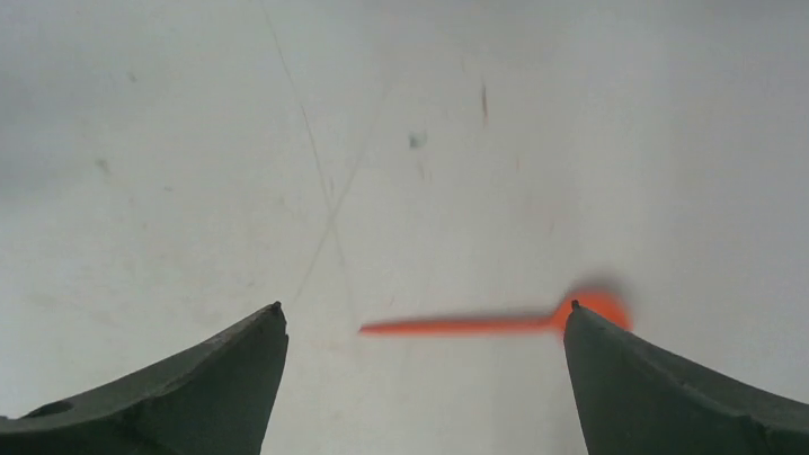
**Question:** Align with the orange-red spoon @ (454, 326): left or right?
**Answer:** Looks like right.

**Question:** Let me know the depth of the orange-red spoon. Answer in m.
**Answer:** It's 0.327m away.

